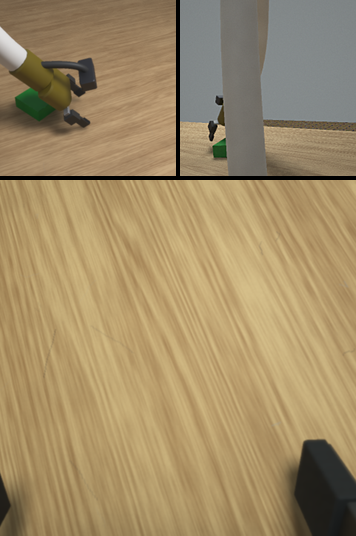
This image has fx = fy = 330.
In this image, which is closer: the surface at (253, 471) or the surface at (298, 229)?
the surface at (253, 471)
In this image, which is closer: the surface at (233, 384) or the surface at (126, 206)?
the surface at (233, 384)
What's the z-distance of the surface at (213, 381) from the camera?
11.0cm
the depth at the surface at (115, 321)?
12.0cm
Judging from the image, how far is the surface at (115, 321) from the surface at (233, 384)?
4.9cm
